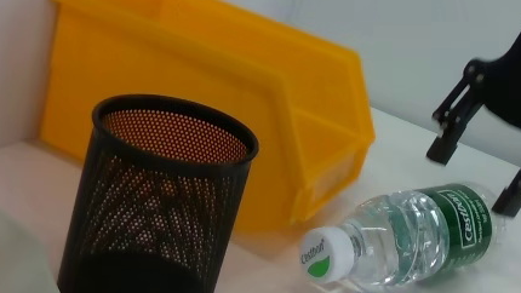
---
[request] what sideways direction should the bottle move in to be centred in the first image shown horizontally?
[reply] left
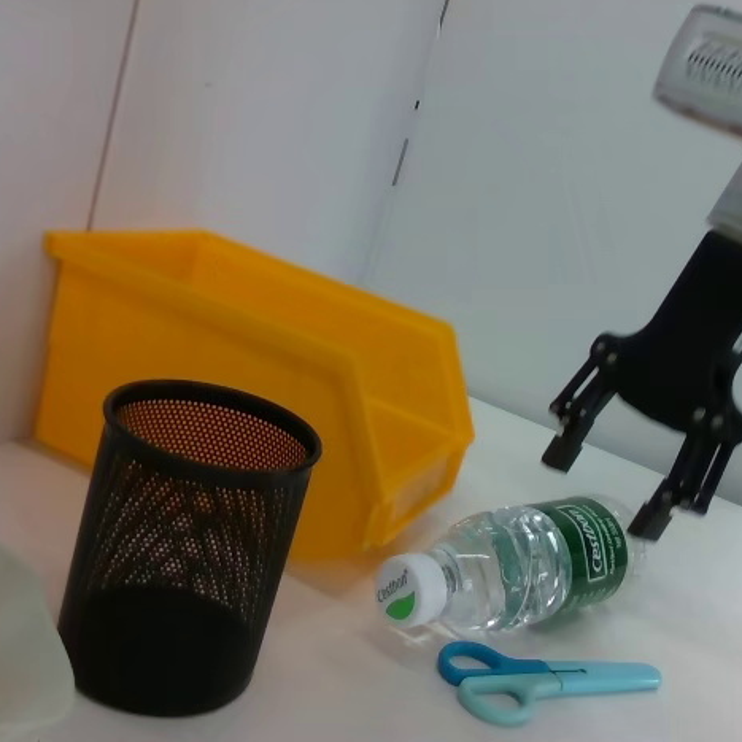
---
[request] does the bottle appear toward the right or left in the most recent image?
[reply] right
